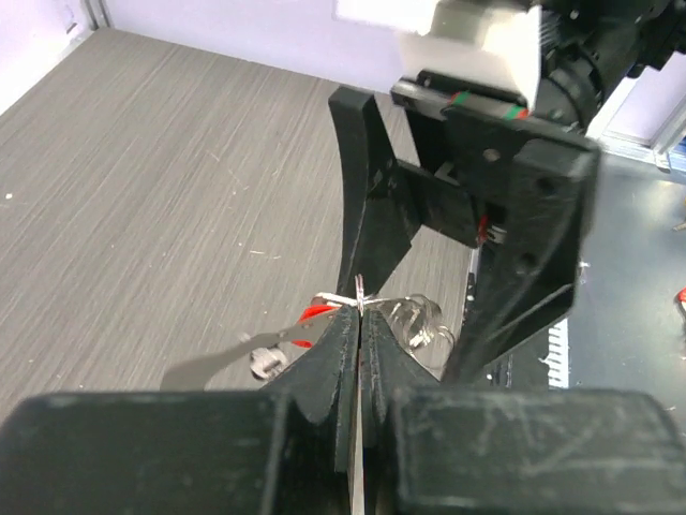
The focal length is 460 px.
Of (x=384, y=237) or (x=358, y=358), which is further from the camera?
(x=384, y=237)

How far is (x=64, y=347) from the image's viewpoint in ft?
1.64

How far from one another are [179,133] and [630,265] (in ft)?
2.21

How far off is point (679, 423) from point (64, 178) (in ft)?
2.66

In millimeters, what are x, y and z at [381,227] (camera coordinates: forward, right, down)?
(235, 20, -15)

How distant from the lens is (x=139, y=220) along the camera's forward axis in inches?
23.72

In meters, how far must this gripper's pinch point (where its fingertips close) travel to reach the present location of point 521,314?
0.09

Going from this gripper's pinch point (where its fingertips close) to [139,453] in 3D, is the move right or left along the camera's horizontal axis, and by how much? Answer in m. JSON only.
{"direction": "left", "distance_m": 0.019}

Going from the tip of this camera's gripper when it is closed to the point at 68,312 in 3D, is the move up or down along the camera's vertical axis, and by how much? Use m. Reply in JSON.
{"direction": "down", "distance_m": 0.042}

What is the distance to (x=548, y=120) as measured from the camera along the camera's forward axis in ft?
0.54

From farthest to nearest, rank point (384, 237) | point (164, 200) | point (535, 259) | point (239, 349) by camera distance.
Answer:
point (164, 200) → point (239, 349) → point (384, 237) → point (535, 259)

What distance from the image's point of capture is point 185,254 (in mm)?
577

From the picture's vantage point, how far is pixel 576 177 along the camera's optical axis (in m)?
0.14

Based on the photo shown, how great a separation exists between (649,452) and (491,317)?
158 mm

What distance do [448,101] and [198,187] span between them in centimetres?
52.2

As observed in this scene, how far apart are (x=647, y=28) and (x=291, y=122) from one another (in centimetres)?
57.4

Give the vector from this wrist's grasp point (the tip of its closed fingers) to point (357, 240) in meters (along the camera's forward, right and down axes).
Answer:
(0.075, 0.002, -0.027)

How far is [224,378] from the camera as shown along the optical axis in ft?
1.62

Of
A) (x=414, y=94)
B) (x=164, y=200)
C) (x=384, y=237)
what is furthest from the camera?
(x=164, y=200)

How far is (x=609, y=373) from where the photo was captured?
1.703 feet

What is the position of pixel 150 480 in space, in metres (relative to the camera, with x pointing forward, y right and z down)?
(0.031, -0.013, 0.015)

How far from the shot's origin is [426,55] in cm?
17.2

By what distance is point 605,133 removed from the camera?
77.1 cm

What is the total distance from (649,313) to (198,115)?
0.70m

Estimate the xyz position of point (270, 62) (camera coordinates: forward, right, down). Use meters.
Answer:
(0.834, -0.128, -0.348)

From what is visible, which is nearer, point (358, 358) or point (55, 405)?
point (55, 405)

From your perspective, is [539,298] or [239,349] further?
[239,349]
